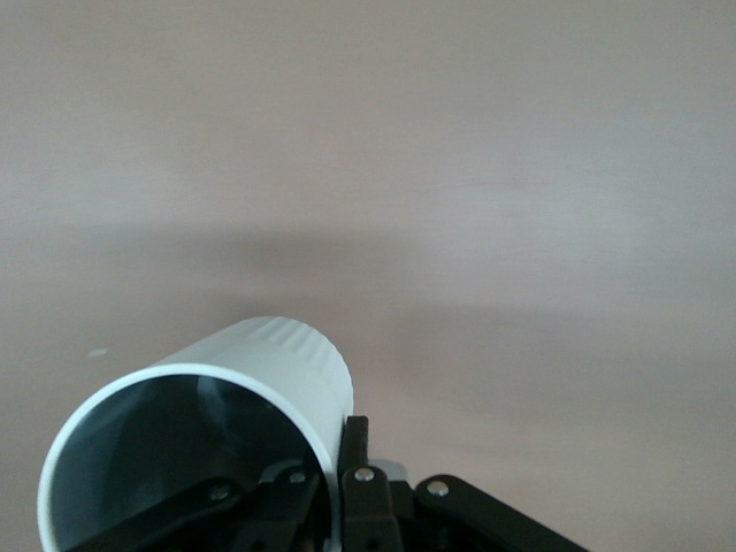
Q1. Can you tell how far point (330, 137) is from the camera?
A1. 31.4 centimetres or so.

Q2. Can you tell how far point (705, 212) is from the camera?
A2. 30.1 centimetres or so.

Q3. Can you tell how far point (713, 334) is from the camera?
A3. 30.9 centimetres or so.

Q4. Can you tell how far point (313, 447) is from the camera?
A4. 12.5 centimetres or so.

